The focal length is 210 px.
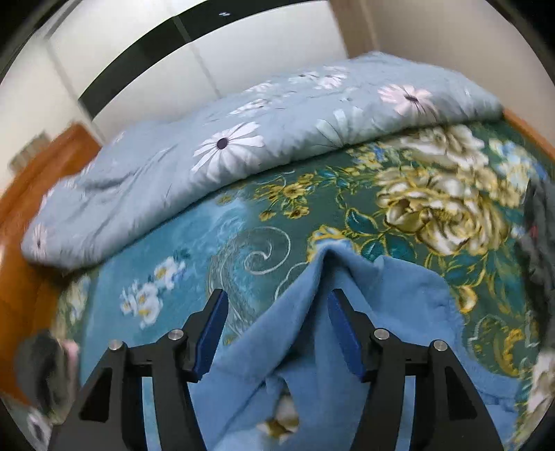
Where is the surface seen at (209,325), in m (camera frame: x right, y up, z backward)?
(-0.029, -0.038, -0.084)

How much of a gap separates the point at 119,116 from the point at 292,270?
186.9 cm

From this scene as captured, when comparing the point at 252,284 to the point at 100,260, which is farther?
the point at 100,260

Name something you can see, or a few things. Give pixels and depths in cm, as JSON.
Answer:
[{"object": "bed blanket", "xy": [346, 208], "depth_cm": 31.7}]

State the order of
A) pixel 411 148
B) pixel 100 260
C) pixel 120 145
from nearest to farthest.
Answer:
1. pixel 411 148
2. pixel 100 260
3. pixel 120 145

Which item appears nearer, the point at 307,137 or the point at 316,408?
the point at 316,408

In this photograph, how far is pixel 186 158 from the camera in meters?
0.52

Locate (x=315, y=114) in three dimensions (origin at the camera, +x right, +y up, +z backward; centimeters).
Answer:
(8.3, 26.9, -40.0)

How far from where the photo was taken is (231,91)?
1.27m

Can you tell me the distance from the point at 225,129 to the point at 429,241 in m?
0.54

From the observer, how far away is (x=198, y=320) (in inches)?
3.38

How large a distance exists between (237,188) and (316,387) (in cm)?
40.4

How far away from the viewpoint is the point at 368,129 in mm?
367

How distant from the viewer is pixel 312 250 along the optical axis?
0.30 meters

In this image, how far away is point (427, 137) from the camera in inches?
13.42

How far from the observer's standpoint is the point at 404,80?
375 mm

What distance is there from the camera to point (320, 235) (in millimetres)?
306

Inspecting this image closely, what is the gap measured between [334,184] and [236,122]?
0.37 meters
